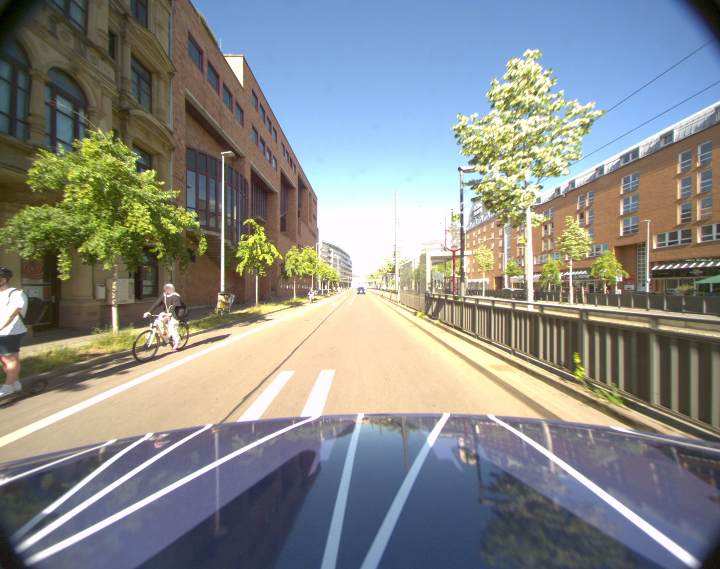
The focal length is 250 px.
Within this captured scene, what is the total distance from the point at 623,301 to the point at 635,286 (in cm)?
2887

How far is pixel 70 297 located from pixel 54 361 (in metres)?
5.02

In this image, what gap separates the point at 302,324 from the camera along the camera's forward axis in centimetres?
1186

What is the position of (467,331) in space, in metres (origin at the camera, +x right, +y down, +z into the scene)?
(2.62, 1.10, 6.23)

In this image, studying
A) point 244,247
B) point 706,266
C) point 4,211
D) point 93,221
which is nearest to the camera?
point 93,221

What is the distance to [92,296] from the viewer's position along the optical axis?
30.6ft

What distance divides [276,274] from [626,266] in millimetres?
46089

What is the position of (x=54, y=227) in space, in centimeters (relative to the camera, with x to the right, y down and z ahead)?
(-669, -129, 552)

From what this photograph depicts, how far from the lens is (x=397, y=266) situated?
21.8 meters

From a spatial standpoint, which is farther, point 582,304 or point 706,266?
point 706,266

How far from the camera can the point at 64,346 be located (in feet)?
23.5

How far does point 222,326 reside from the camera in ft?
36.6

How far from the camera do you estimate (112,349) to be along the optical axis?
6.74 meters

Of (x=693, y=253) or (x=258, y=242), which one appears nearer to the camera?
(x=258, y=242)

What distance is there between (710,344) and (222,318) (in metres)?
17.7

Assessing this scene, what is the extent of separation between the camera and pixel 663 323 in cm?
962

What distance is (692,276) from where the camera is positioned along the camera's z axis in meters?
25.9

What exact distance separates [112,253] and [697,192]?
46071mm

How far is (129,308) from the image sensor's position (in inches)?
427

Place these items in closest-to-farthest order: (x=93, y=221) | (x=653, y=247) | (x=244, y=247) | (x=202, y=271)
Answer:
(x=93, y=221) → (x=244, y=247) → (x=202, y=271) → (x=653, y=247)

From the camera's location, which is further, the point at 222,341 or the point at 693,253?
the point at 693,253

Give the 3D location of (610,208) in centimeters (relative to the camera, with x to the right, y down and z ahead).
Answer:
(3449, -1096, 3507)

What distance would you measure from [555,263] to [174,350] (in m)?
46.0
